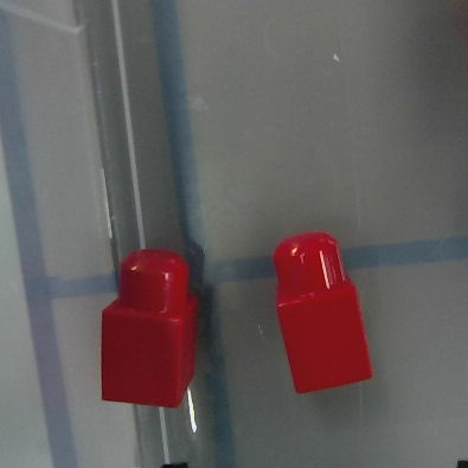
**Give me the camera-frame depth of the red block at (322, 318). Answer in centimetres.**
20.4cm.

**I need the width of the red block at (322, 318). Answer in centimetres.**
Approximately 3.0cm.

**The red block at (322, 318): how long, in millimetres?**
I make the red block at (322, 318) about 60mm.

